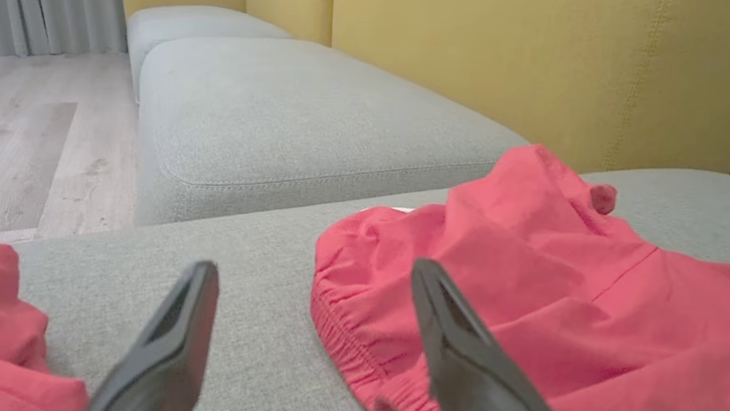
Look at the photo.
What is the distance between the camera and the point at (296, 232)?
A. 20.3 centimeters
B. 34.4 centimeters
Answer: B. 34.4 centimeters
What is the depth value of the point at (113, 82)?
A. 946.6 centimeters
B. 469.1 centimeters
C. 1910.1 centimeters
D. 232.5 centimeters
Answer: D. 232.5 centimeters
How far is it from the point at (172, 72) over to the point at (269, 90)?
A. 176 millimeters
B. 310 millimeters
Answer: B. 310 millimeters
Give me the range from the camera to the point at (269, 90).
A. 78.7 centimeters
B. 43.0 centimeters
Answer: A. 78.7 centimeters
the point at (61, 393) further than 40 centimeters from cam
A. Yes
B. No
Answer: B. No
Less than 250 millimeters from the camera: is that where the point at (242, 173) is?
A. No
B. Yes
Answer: A. No
